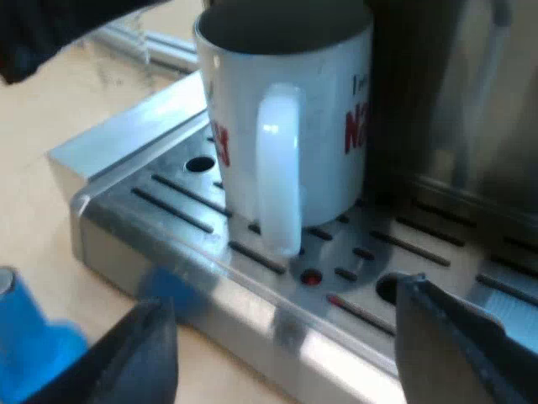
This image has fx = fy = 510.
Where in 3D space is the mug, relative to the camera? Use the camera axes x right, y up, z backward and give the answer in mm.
(3, 59, -208)
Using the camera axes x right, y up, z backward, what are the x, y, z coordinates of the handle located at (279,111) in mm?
(1, 39, -199)
